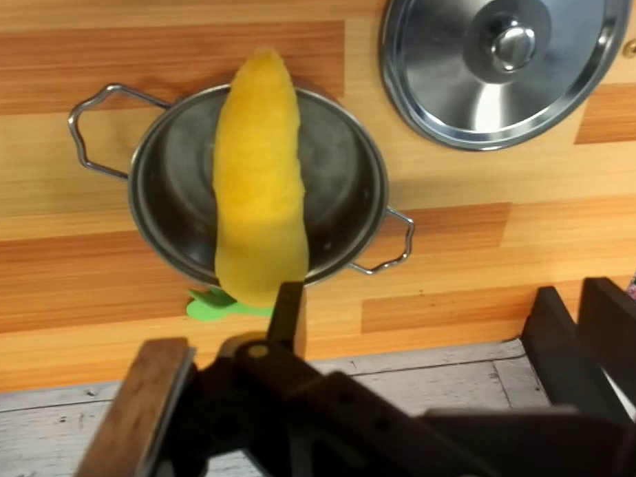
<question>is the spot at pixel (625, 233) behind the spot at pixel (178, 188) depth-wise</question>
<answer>Yes.</answer>
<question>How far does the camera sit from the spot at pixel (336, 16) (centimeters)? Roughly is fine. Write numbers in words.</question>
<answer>Nineteen centimetres.</answer>
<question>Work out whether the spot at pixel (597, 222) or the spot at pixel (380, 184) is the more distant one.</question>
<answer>The spot at pixel (597, 222).</answer>
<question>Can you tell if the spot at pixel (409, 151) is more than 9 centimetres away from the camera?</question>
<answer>Yes.</answer>
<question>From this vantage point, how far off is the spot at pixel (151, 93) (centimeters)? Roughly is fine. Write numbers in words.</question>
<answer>Twenty centimetres.</answer>
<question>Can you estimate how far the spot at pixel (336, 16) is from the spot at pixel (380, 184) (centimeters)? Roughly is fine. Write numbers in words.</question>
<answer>Six centimetres.</answer>
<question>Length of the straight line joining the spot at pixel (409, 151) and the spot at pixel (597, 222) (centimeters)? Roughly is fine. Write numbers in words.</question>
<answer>Eleven centimetres.</answer>
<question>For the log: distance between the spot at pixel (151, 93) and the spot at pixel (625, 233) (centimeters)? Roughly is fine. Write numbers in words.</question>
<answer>Twenty-four centimetres.</answer>
